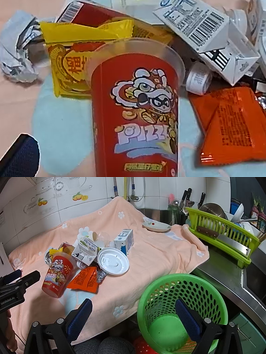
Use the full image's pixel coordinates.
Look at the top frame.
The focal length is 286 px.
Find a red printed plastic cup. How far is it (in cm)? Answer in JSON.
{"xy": [136, 124], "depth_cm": 19.0}
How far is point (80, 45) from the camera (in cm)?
26.1
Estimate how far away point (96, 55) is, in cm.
23.7
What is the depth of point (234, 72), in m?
0.262
